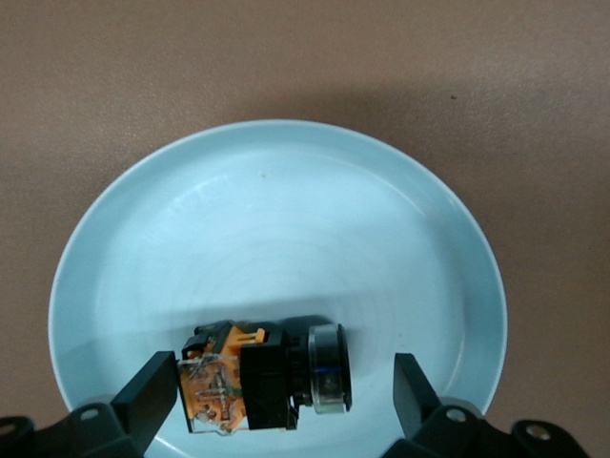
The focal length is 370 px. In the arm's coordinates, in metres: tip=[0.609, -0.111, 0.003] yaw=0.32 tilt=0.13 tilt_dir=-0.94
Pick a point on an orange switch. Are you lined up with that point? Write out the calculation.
Orange switch: at (250, 381)
Spot straight below the gripper: (284, 372)
Gap right in the picture: about -0.013 m
Gap up in the picture: about 0.012 m (measured in the arm's xy plane; from this camera angle, the point appears below the landing spot)
Picture right, in the arm's axes = (cos(yaw), sin(yaw)) = (cos(0.32), sin(0.32)) = (0.949, 0.315)
Picture up, in the arm's axes = (-sin(yaw), cos(yaw)) = (-0.315, 0.949)
Move = gap right * picture right + gap up * picture up = -0.013 * (0.949, 0.315) + 0.012 * (-0.315, 0.949) = (-0.016, 0.007) m
Target = tip + move = (0.609, -0.111) + (-0.016, 0.007) = (0.593, -0.104) m
Distance to move = sqrt((-0.016)^2 + 0.007^2) = 0.017 m
Lined up (within 0.02 m)? 0.017 < 0.02, so yes
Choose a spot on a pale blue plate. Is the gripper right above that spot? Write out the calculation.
Pale blue plate: at (286, 209)
Spot straight below the gripper: (284, 372)
Gap right in the picture: about 0.003 m
Gap up in the picture: about 0.073 m
Picture right, in the arm's axes = (cos(yaw), sin(yaw)) = (cos(0.32), sin(0.32)) = (0.949, 0.315)
Picture up, in the arm's axes = (-sin(yaw), cos(yaw)) = (-0.315, 0.949)
Move = gap right * picture right + gap up * picture up = 0.003 * (0.949, 0.315) + 0.073 * (-0.315, 0.949) = (-0.020, 0.070) m
Target = tip + move = (0.609, -0.111) + (-0.020, 0.070) = (0.589, -0.041) m
Distance to move = sqrt((-0.020)^2 + 0.070^2) = 0.073 m
Lined up (within 0.02 m)? 0.073 >= 0.02, so no
